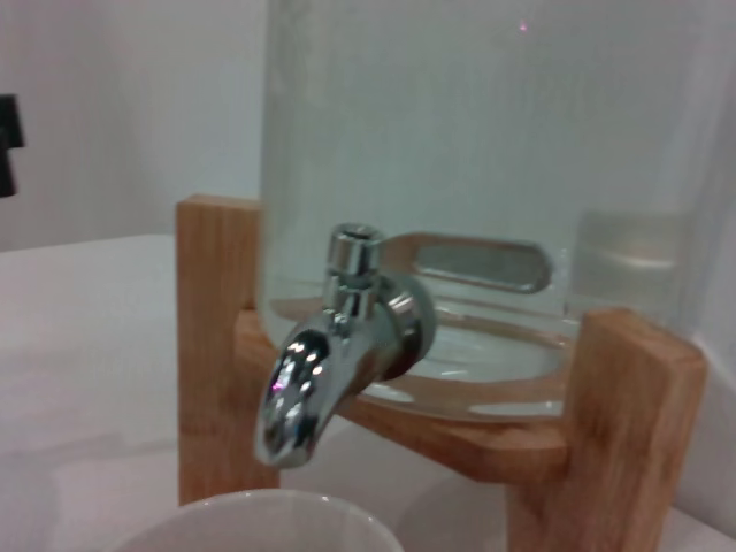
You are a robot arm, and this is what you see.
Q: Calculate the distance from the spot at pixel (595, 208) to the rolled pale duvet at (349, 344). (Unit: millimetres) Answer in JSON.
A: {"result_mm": null}
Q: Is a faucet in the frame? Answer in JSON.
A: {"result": true}
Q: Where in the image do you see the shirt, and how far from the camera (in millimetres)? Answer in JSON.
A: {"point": null, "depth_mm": null}
